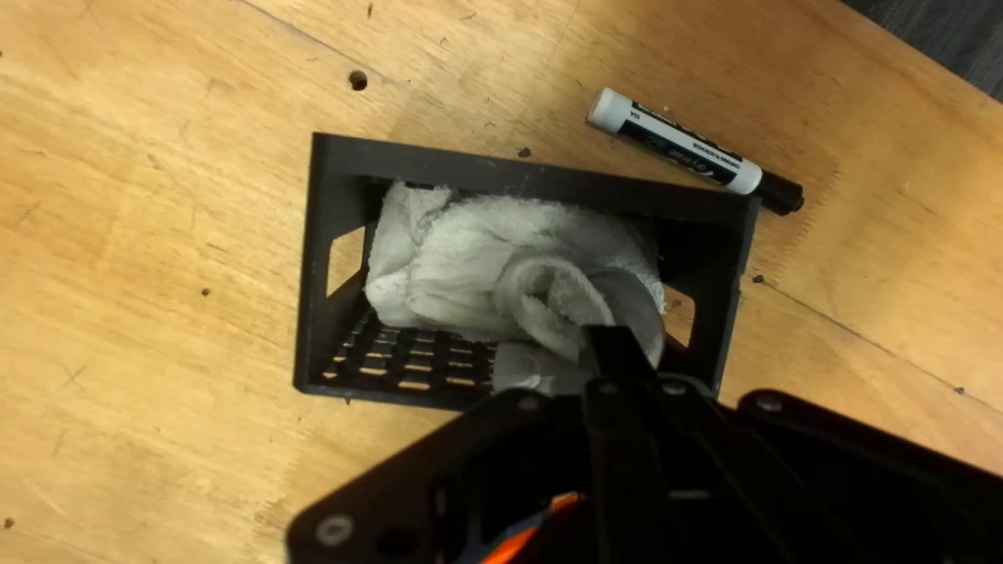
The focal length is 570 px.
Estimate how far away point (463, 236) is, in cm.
20.7
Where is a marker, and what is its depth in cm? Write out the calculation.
Location: (617, 114)
Endpoints: (594, 103), (801, 206)
Apparent span = sqrt((801 - 594)**2 + (206 - 103)**2) = 231 px
Actual span ~ 11.9 cm
Distance from the camera = focal length * actual span / apparent span = 570 * 11.9 / 231 = 29.4 cm
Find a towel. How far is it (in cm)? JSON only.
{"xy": [503, 269], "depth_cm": 20.1}
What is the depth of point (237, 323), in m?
0.302
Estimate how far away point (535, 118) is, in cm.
29.4
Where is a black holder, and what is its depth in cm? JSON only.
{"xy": [363, 359], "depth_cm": 20.5}
